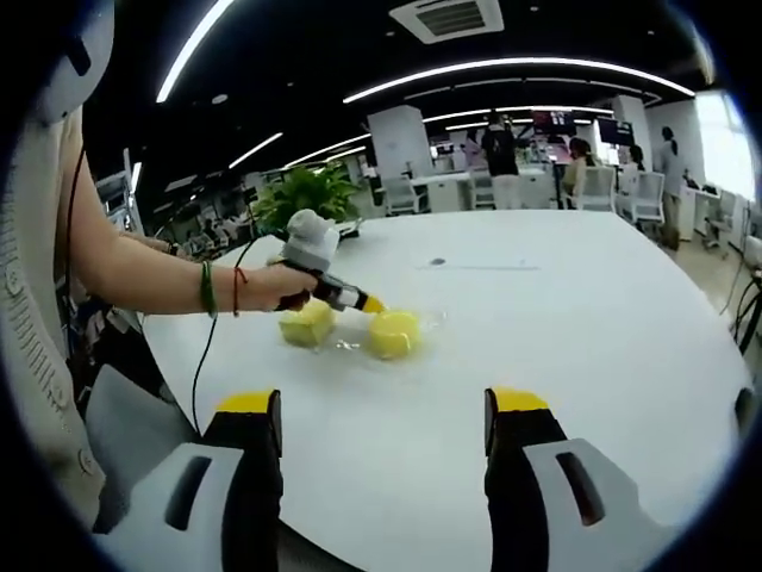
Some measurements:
The rounded yellow block @ (395, 330) doesn't move, so does the plant @ (324, 191) have to travel farther from the camera or closer to the camera to get to it? Answer: closer
Which is it for the dangling yellow silicone block @ (307, 327) to reach the plant @ (324, 191): farther from the camera, or closer to it? Answer: farther
width of the rounded yellow block @ (395, 330) more than 20 centimetres? Answer: no
If the robot picked up the plant @ (324, 191), which way would it have to carry it in the image to reach the dangling yellow silicone block @ (307, 327), down or up? Answer: down
Relative to where the plant @ (324, 191) is in the frame, is the rounded yellow block @ (395, 330) up or down? Answer: down
